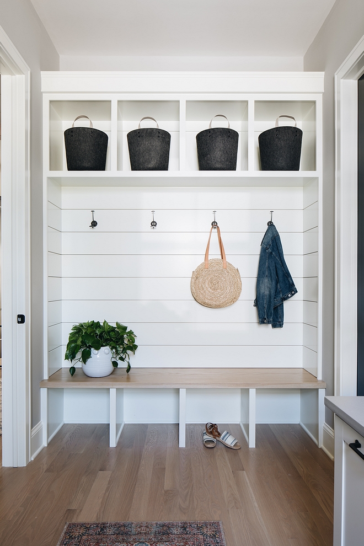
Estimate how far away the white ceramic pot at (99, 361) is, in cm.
255.1
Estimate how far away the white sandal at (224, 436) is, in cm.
253.1
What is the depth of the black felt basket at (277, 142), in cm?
249.0
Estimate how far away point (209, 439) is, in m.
2.513
